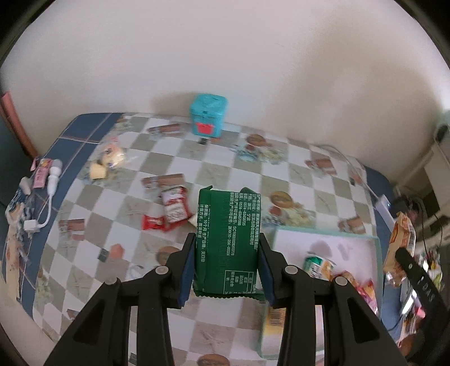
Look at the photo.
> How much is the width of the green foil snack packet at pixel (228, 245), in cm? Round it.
about 4cm
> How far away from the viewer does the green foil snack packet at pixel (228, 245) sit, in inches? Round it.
about 4in
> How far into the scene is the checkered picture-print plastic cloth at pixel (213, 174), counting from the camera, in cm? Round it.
about 36cm
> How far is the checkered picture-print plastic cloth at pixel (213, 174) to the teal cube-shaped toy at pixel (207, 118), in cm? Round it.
about 13cm
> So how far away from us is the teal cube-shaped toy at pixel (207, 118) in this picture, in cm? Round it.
about 36cm
